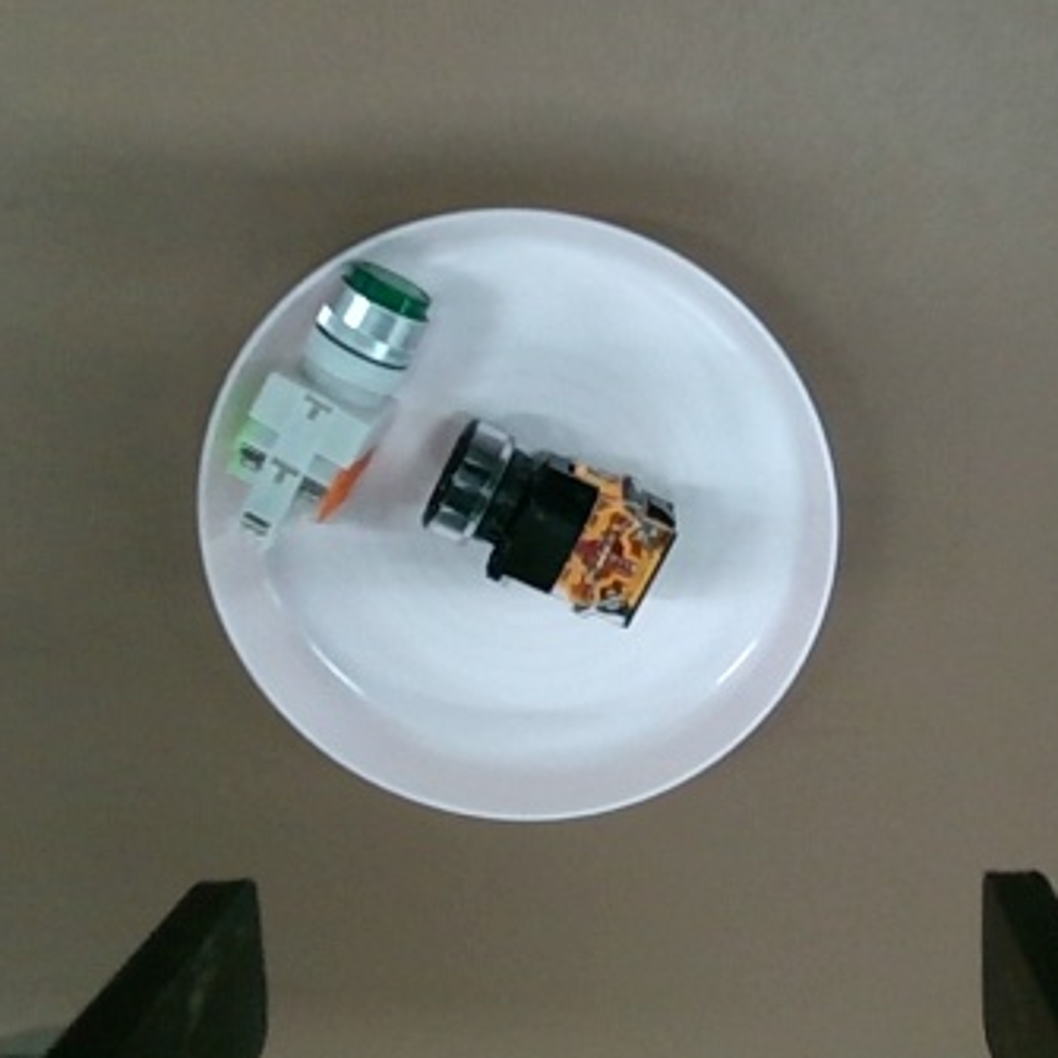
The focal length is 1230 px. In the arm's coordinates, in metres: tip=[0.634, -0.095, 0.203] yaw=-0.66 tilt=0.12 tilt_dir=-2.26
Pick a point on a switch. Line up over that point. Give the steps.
Switch: pixel (554, 519)
Spot straight below the gripper: (659, 511)
Error right in the picture ≈ -0.028 m
Error up in the picture ≈ 0.001 m
Picture right, in the arm's axes = (cos(yaw), sin(yaw)) = (cos(-0.66), sin(-0.66)) = (0.790, -0.613)
Picture up, in the arm's axes = (-sin(yaw), cos(yaw)) = (0.613, 0.790)
Move = error right × picture right + error up × picture up = -0.028 × (0.790, -0.613) + 0.001 × (0.613, 0.790) = (-0.022, 0.018) m
Goal = tip + move = (0.634, -0.095) + (-0.022, 0.018) = (0.612, -0.077) m
Length of the move = √((-0.022)² + 0.018²) = 0.028 m
Lined up to begin with (within 0.02 m)? 0.028 ≥ 0.02, so no
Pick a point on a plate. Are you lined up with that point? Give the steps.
Plate: pixel (478, 702)
Spot straight below the gripper: (659, 511)
Error right in the picture ≈ -0.058 m
Error up in the picture ≈ -0.068 m
Picture right, in the arm's axes = (cos(yaw), sin(yaw)) = (cos(-0.66), sin(-0.66)) = (0.790, -0.613)
Picture up, in the arm's axes = (-sin(yaw), cos(yaw)) = (0.613, 0.790)
Move = error right × picture right + error up × picture up = -0.058 × (0.790, -0.613) + (-0.068) × (0.613, 0.790) = (-0.088, -0.018) m
Goal = tip + move = (0.634, -0.095) + (-0.088, -0.018) = (0.546, -0.113) m
Length of the move = √((-0.088)² + (-0.018)²) = 0.090 m
Lined up (within 0.02 m)? 0.090 ≥ 0.02, so no
